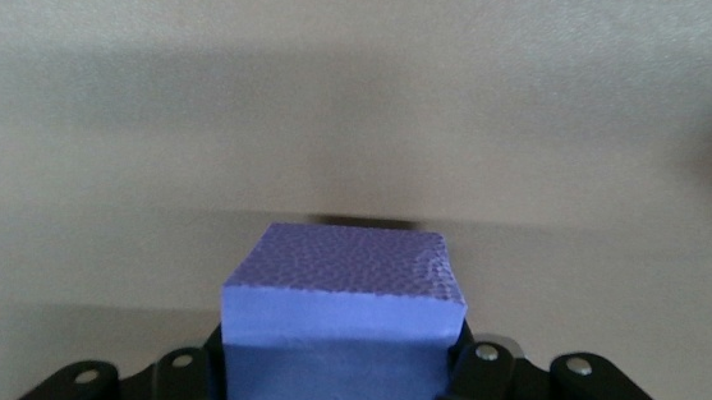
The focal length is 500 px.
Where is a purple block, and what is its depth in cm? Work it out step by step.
Pixel: (341, 317)
Edges: (223, 327), (460, 327)
Size in the image = 460 - 223 = 237 px
Actual size ~ 5.8 cm
Distance from the camera = focal length * actual size / size in the image = 500 * 5.8 / 237 = 12.2 cm
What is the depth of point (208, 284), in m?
0.194
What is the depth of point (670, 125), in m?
0.178
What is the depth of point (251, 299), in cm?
11.7
